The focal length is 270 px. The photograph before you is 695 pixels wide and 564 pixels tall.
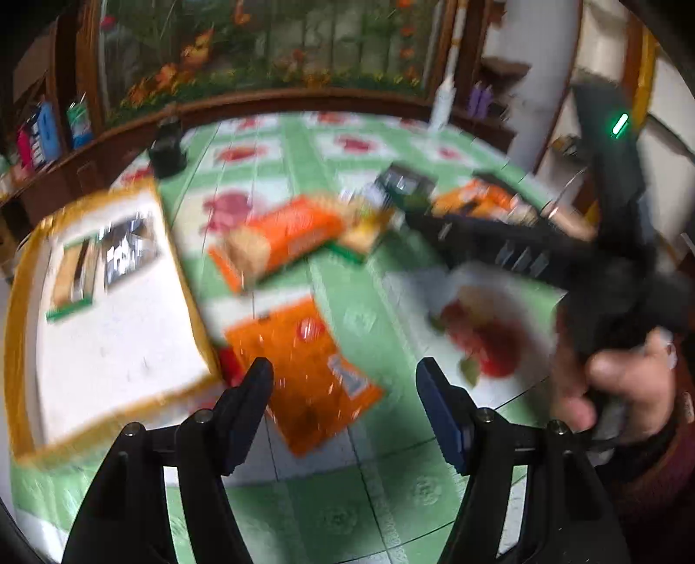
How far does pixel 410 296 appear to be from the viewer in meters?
0.216

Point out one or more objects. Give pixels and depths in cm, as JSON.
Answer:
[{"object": "orange packet", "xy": [303, 369], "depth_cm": 15.9}]

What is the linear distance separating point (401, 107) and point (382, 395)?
1496 millimetres

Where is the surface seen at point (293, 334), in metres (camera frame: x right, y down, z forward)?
(-0.034, 0.028, 0.174)

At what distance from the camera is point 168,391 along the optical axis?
136mm

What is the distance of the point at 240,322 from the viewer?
184mm

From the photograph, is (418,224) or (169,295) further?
(169,295)

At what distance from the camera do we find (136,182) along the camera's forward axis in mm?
246

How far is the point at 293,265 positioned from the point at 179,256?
116mm

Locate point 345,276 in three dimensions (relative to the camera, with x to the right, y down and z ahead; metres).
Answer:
(0.000, -0.013, 0.223)

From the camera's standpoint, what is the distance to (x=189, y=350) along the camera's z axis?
0.518 feet

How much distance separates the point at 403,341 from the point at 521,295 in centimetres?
15.0

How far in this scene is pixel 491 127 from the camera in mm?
1210

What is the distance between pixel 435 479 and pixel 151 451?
0.484ft

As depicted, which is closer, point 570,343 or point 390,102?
point 570,343

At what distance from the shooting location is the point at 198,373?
0.484 ft

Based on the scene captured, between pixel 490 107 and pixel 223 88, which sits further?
pixel 490 107

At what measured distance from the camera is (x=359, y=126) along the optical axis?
534 mm
